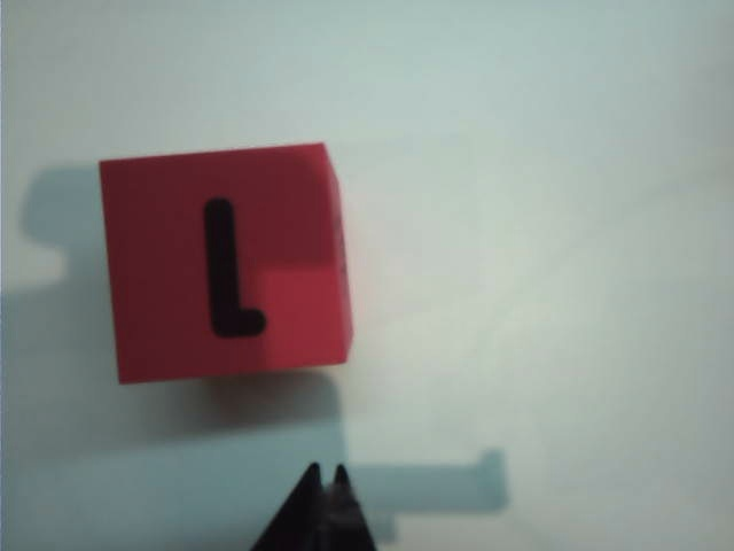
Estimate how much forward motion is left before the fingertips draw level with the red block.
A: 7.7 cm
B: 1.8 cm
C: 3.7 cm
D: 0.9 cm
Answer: C
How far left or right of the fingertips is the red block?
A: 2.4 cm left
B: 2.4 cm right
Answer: A
